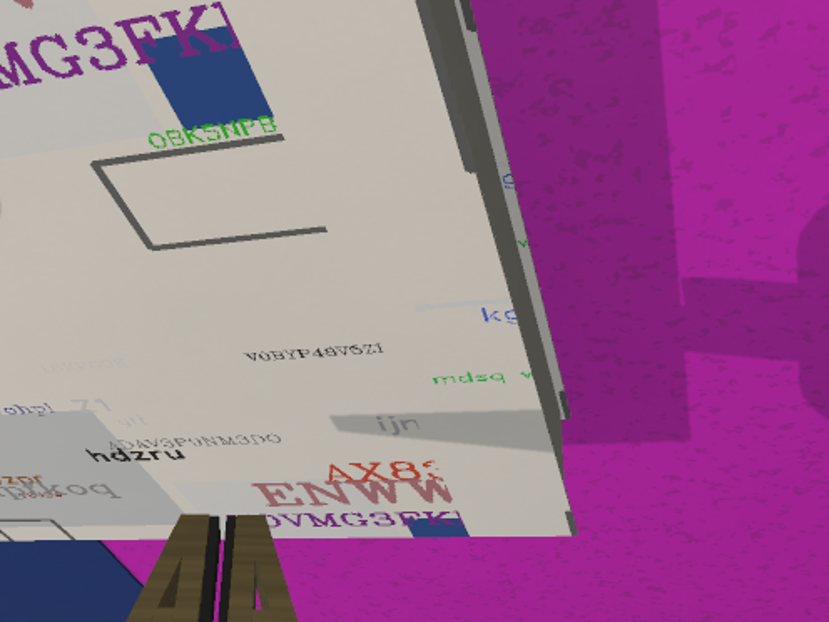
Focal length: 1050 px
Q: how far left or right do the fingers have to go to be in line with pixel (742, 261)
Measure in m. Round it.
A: Approximately 0.07 m right.
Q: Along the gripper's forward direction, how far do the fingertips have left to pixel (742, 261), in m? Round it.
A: Approximately 0.03 m.
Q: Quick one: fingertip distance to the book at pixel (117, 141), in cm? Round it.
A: Something like 6 cm.
